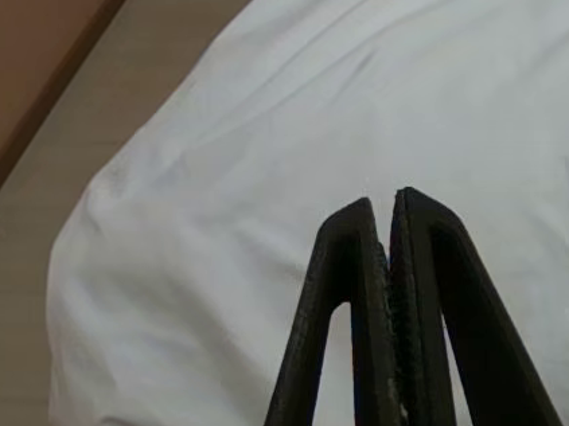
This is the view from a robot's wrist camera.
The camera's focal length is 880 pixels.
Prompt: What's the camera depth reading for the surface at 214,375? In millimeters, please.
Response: ~464 mm

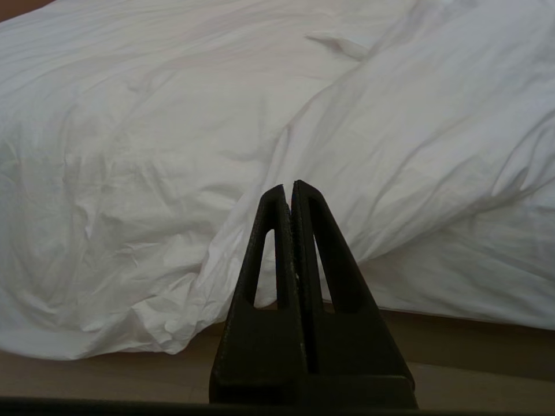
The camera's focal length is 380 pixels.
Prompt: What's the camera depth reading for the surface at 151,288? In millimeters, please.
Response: ~495 mm

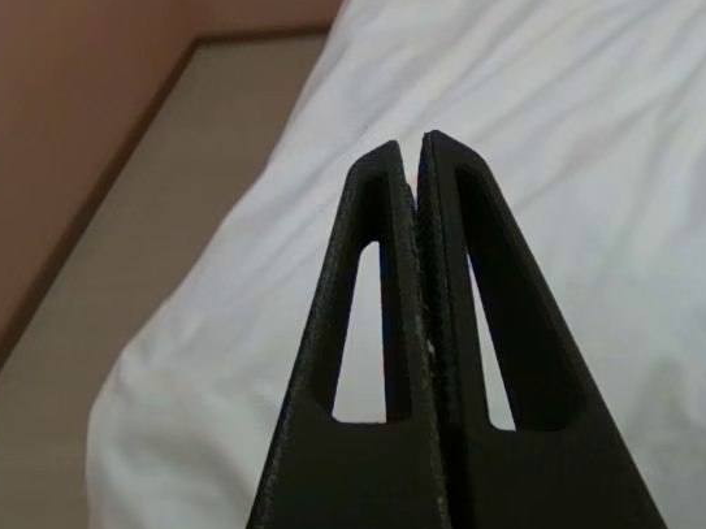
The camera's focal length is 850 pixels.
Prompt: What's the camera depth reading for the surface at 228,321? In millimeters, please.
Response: ~563 mm

